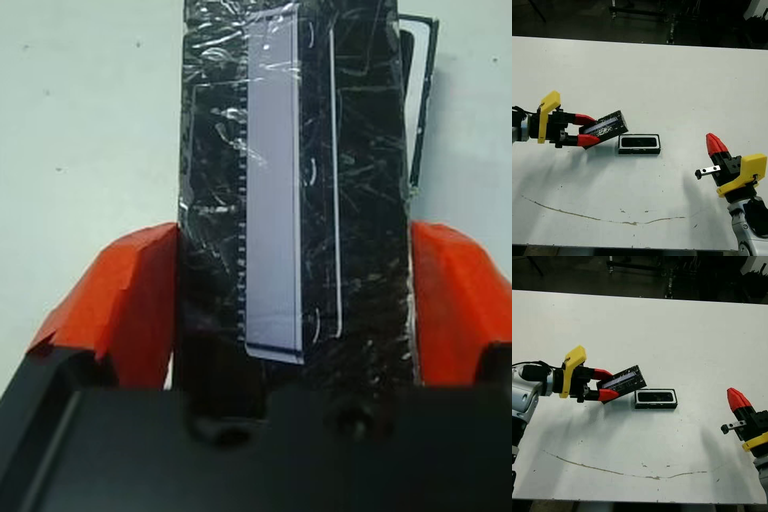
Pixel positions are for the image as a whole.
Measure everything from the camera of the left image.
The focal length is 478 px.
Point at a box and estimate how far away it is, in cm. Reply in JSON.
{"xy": [419, 74], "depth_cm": 21.0}
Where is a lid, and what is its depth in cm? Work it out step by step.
Position in the image: (293, 187)
Opposite edges: (181, 193), (408, 185)
Size in the image = sqrt((408 - 181)^2 + (193 - 185)^2) = 227 px
Actual size: about 5.7 cm
Distance from the camera = focal length * actual size / size in the image = 478 * 5.7 / 227 = 12.0 cm
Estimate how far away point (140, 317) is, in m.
0.095
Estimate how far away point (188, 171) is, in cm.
12.4
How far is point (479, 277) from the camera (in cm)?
9.3
